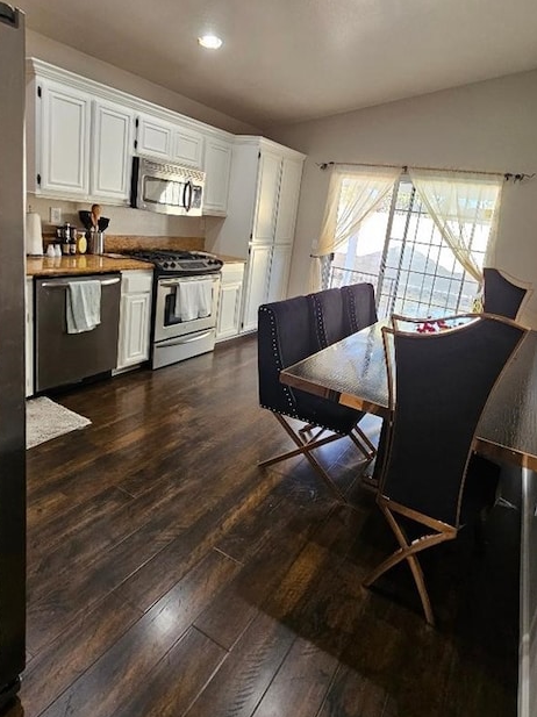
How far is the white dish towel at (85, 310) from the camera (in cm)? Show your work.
Edges: (82, 280), (82, 333)
True span ~ 36.6 cm
Span in pixels = 333 - 280 = 53 px
Focal length ~ 400 px
Depth = focal length * true span / span in pixels = 400 * 36.6 / 53 = 276.2 cm
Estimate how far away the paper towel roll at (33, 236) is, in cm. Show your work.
Edges: (34, 212), (34, 256)
True span ~ 31.2 cm
Span in pixels = 256 - 212 = 44 px
Depth = focal length * true span / span in pixels = 400 * 31.2 / 44 = 283.6 cm
